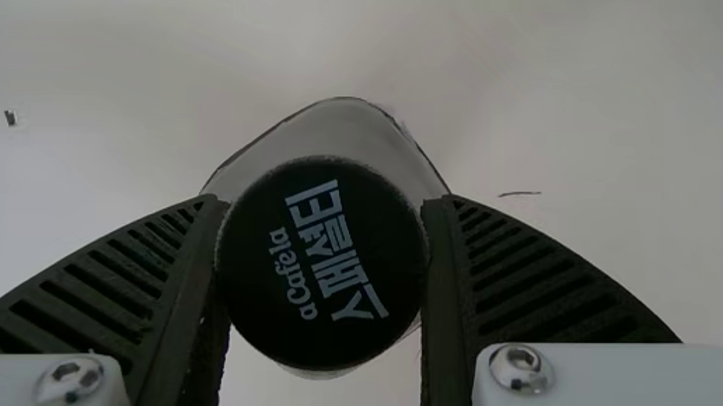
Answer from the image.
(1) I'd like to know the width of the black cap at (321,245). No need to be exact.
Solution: 0.04m
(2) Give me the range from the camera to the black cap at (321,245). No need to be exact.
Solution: 0.10m
